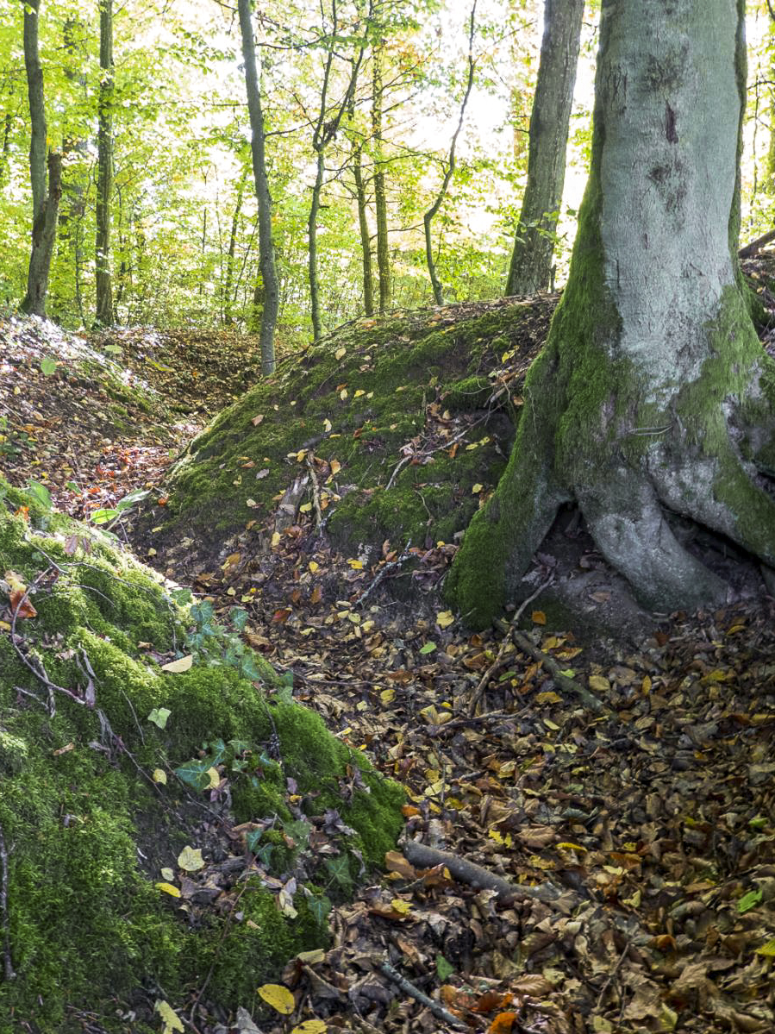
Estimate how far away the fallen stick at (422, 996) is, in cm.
279.1
